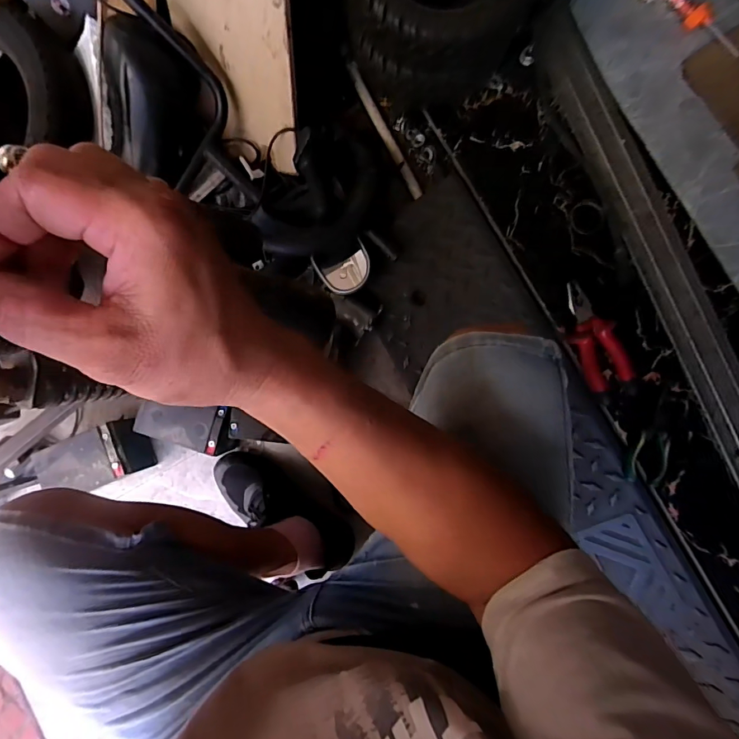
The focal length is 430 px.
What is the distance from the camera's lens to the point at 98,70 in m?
0.648

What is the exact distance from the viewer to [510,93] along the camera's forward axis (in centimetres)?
70.3

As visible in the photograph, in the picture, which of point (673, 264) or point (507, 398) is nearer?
point (507, 398)

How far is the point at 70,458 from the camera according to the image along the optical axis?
73.7 cm

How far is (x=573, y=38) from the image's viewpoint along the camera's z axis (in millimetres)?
677

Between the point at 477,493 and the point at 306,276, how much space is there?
604mm

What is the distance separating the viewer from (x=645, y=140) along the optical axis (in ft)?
2.287

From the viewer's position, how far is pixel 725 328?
26.03 inches

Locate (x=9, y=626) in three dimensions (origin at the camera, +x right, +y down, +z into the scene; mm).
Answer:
(-301, 215, 362)

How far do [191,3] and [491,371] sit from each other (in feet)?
2.448

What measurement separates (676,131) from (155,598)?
0.966m

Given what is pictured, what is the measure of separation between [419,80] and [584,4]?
1.149 ft

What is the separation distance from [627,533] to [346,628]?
51.0cm

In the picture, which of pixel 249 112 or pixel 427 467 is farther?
pixel 249 112

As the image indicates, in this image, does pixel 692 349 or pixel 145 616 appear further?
pixel 692 349

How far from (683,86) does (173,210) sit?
2.880 ft

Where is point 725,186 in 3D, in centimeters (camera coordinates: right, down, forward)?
(56.8, -29.1, 67.3)

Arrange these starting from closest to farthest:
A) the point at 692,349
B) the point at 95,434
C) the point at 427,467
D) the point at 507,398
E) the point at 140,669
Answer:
the point at 427,467, the point at 507,398, the point at 140,669, the point at 692,349, the point at 95,434

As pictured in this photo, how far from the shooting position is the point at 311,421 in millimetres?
225

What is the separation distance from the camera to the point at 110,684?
0.393m

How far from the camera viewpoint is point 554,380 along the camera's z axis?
0.345 metres

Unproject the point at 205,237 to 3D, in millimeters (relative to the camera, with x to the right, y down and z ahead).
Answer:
(-72, -58, 186)

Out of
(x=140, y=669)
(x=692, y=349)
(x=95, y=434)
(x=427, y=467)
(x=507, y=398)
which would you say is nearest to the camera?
(x=427, y=467)
